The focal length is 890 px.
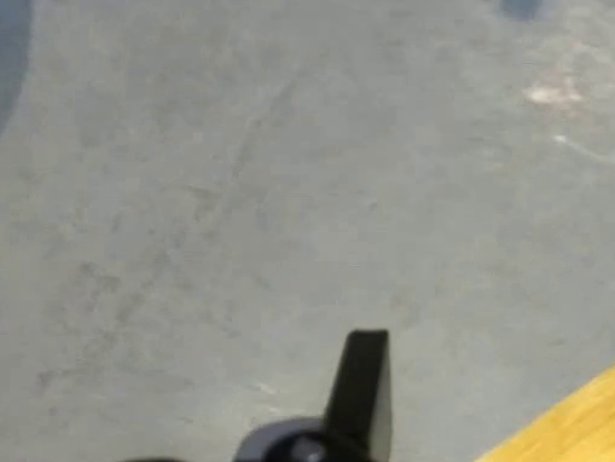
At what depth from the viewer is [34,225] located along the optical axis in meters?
0.298

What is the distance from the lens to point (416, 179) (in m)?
0.234

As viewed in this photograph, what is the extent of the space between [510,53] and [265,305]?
0.118 metres

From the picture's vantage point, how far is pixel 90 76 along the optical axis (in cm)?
25.5

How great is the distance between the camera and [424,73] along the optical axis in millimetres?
215

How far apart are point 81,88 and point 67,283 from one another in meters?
0.077

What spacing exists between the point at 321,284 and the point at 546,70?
9.9 cm

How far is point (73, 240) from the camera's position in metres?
0.295

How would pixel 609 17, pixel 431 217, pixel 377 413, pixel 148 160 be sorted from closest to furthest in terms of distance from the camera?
pixel 377 413, pixel 609 17, pixel 431 217, pixel 148 160

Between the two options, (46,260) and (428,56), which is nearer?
(428,56)

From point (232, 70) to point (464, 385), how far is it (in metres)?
0.117

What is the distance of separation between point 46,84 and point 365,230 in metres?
0.097

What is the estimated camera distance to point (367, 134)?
23.2 centimetres

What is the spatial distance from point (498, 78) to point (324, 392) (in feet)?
0.430

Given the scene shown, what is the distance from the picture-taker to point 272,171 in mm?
250

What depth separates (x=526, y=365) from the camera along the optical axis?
0.257m

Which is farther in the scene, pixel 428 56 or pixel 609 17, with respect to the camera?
pixel 428 56

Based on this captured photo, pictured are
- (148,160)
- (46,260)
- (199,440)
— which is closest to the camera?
(148,160)

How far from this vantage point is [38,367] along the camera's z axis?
13.47 inches

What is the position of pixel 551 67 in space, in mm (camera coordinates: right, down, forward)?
(57, -38, 202)

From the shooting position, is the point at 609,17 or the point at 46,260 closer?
the point at 609,17

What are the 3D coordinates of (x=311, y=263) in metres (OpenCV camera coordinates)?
(0.002, 0.010, 0.265)

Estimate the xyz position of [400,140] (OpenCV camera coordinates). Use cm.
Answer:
(2.4, -2.3, 22.9)
